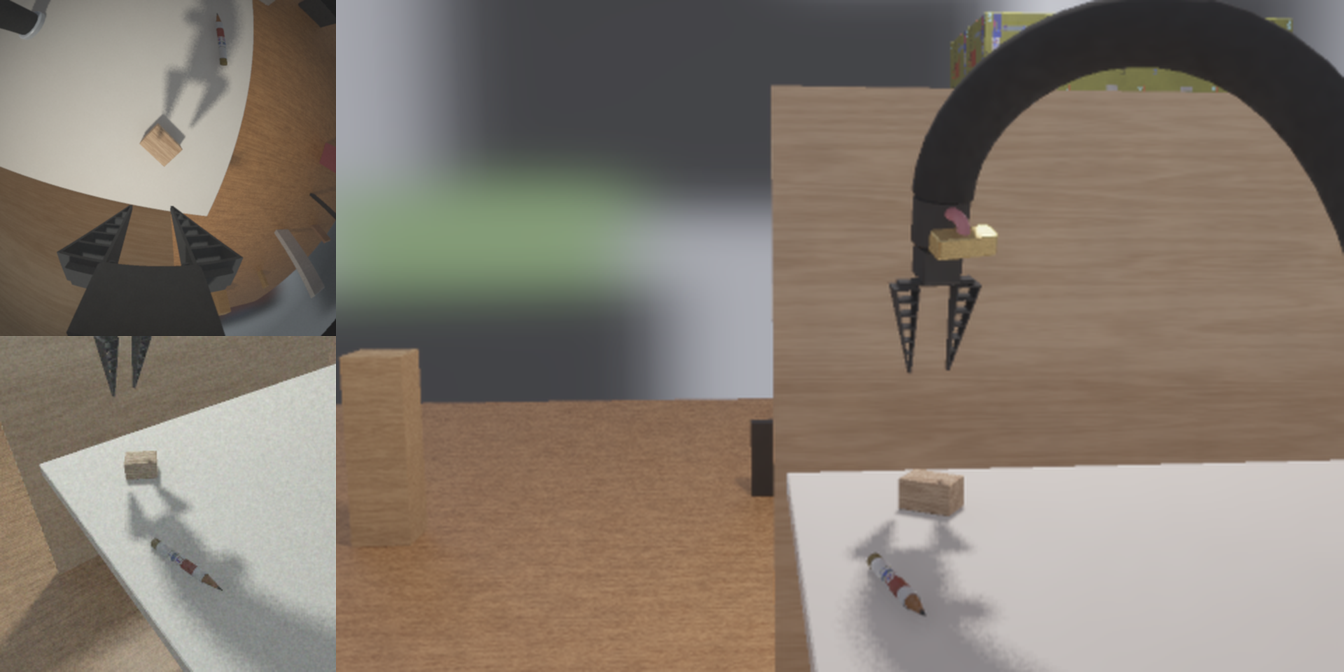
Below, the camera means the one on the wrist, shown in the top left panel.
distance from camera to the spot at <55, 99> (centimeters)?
The depth is 24.6 cm.
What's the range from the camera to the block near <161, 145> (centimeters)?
It's 26.8 cm away.
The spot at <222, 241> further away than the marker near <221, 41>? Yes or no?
Yes.
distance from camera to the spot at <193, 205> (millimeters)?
Close to 369 mm.
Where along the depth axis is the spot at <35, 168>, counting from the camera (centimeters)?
Its depth is about 30.6 cm.
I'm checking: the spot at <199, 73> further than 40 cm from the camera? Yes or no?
No.
